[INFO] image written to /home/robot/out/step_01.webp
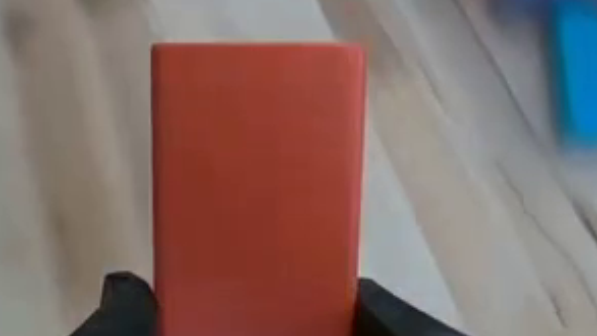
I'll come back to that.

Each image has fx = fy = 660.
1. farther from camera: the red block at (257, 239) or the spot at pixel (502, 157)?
Probably the spot at pixel (502, 157).
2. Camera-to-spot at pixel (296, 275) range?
About 9.4 centimetres from the camera.
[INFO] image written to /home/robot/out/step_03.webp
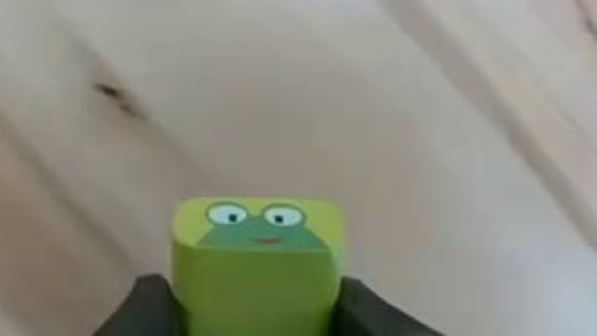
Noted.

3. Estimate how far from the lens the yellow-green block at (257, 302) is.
Depth: 9.3 centimetres.
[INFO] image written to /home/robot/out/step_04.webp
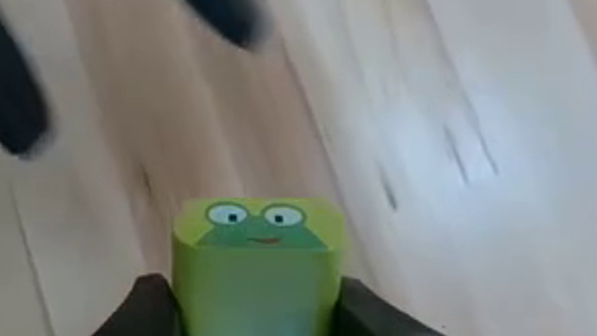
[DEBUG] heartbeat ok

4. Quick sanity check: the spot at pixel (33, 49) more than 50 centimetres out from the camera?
no
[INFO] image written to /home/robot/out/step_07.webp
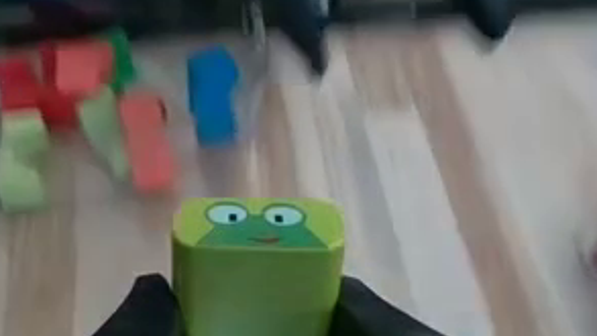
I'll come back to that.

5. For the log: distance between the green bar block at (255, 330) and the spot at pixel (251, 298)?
It comes to 0.6 centimetres.
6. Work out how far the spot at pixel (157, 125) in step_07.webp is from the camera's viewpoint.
The spot at pixel (157, 125) in step_07.webp sits about 46.3 centimetres away.
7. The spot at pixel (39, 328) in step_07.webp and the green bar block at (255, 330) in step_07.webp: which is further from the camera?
The spot at pixel (39, 328) in step_07.webp is the farther one.
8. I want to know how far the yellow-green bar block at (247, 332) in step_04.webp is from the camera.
9.4 centimetres, roughly.
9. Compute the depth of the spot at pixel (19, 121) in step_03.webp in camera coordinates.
The depth is 14.0 centimetres.
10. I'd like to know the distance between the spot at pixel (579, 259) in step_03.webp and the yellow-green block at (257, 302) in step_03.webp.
Just about 7.8 centimetres.
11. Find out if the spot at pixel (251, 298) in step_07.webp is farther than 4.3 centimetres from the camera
yes
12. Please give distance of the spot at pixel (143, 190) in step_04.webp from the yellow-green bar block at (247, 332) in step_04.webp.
Close to 16.5 centimetres.
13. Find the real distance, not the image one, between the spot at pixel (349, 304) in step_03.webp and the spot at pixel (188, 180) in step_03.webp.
It's about 5.8 centimetres.
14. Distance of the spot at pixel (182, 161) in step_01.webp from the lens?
Looks like 9.0 centimetres.
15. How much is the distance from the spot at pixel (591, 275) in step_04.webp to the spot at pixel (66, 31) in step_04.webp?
My estimate is 21.4 centimetres.
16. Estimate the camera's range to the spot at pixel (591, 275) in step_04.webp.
The spot at pixel (591, 275) in step_04.webp sits about 23.8 centimetres away.
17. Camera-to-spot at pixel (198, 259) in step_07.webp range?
Maybe 9.0 centimetres.
